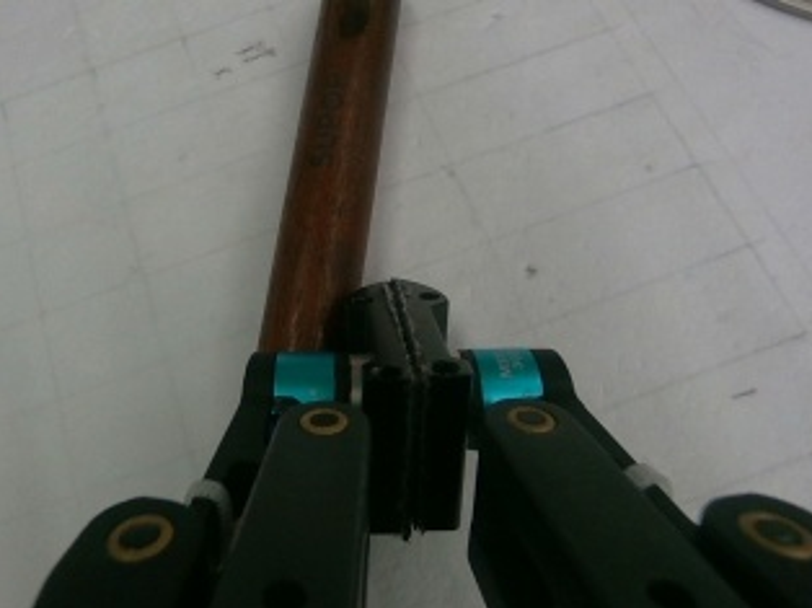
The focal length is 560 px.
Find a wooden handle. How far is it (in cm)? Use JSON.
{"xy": [329, 182], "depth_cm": 9.4}
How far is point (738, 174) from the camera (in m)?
0.115
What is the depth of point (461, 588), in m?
0.098
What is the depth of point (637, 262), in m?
0.112
